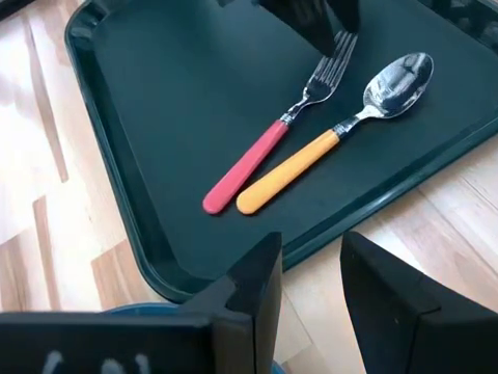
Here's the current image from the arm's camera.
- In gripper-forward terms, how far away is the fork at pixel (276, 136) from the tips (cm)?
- 18.6 cm
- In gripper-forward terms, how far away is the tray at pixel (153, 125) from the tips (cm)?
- 24.1 cm
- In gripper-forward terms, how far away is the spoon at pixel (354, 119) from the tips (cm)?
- 17.8 cm
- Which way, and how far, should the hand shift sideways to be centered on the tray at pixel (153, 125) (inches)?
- 5.5 in left
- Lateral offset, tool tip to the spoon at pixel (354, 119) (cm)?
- 4.9 cm right
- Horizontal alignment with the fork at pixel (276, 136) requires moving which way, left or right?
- left
